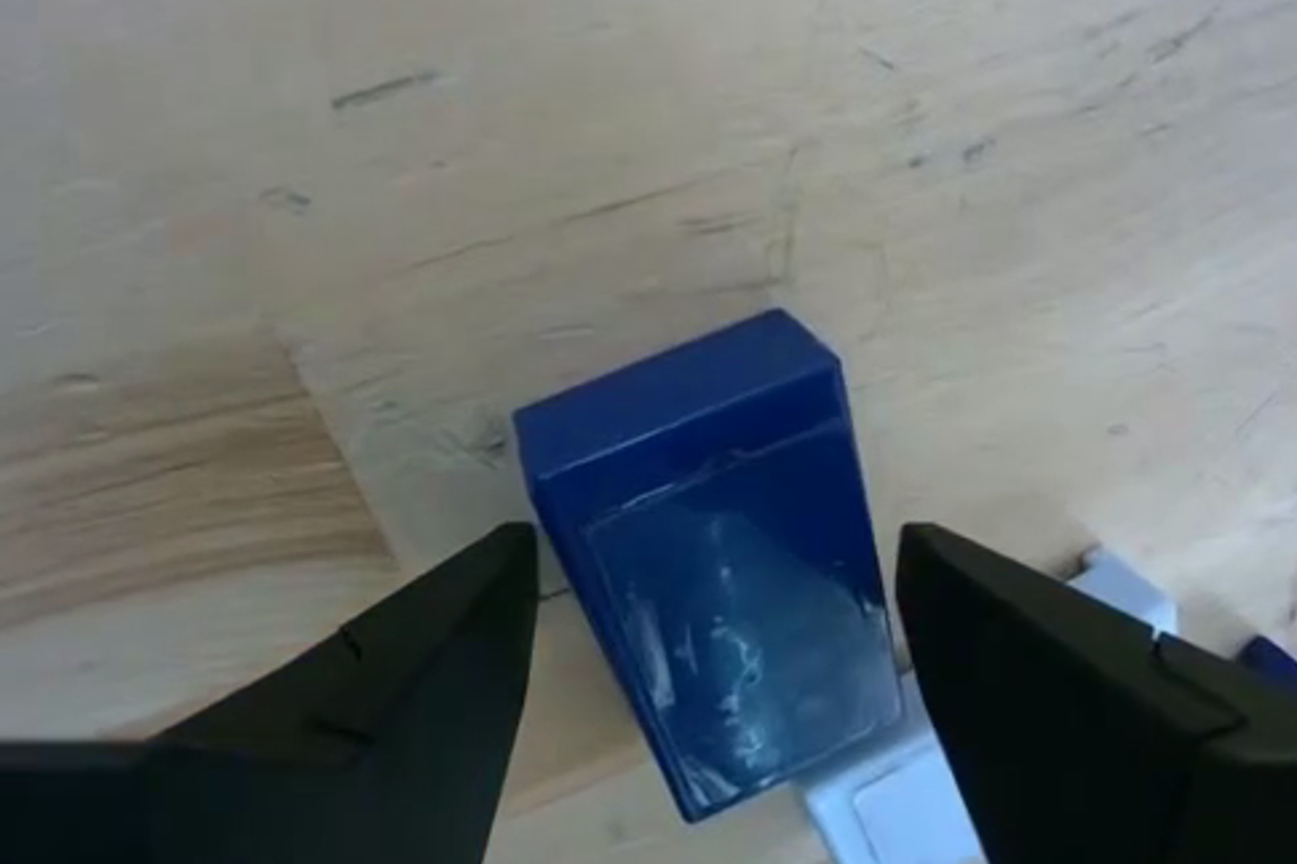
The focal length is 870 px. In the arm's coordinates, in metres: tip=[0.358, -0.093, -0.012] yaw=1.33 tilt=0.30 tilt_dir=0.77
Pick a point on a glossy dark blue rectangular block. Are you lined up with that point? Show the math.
Glossy dark blue rectangular block: pixel (718, 571)
Spot straight below the gripper: (723, 555)
Gap right in the image ≈ -0.005 m
Gap up in the image ≈ 0.009 m
Image right, in the arm's axes = (cos(yaw), sin(yaw)) = (cos(1.33), sin(1.33)) = (0.238, 0.971)
Image up, in the arm's axes = (-sin(yaw), cos(yaw)) = (-0.971, 0.238)
Move = gap right × image right + gap up × image up = -0.005 × (0.238, 0.971) + 0.009 × (-0.971, 0.238) = (-0.010, -0.003) m
Goal = tip + move = (0.358, -0.093) + (-0.010, -0.003) = (0.348, -0.096) m
Length of the move = √((-0.010)² + (-0.003)²) = 0.010 m
Lined up (within 0.02 m)? 0.010 < 0.02, so yes
